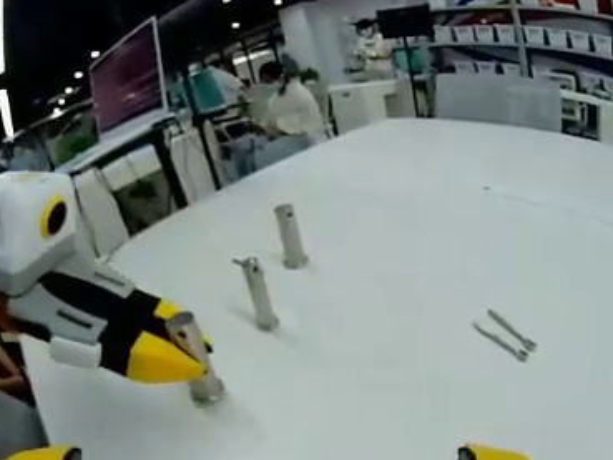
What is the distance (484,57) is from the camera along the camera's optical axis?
4.177 meters

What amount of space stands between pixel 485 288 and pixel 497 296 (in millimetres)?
15

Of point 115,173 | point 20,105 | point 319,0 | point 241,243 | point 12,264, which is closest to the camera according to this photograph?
point 12,264

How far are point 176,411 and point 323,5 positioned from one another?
616.0 centimetres

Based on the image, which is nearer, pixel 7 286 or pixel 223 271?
pixel 7 286

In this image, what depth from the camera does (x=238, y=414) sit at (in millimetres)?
207

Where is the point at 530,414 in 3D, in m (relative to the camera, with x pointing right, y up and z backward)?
(0.143, -0.102, -0.163)

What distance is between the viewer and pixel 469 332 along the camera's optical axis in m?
0.239

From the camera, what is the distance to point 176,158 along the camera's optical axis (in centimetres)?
201.2

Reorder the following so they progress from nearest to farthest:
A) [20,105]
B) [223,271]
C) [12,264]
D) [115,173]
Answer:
[12,264] → [223,271] → [115,173] → [20,105]

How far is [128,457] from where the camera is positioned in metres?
0.177

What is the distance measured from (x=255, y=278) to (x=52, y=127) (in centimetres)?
548.7

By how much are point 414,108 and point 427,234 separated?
3.807 metres

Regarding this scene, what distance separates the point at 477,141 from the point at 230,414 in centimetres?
78.0

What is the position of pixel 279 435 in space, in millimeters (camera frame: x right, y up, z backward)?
(-14, -124, -187)

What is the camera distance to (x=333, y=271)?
1.152 feet

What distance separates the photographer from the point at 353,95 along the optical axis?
3.322 metres

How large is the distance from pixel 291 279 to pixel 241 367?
4.75 inches

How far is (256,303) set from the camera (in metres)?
0.275

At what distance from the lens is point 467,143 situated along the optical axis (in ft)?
2.415

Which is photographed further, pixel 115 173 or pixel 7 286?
pixel 115 173

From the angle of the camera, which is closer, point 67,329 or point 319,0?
point 67,329

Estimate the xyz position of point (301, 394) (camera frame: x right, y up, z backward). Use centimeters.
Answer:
(-0.1, -10.8, -21.6)
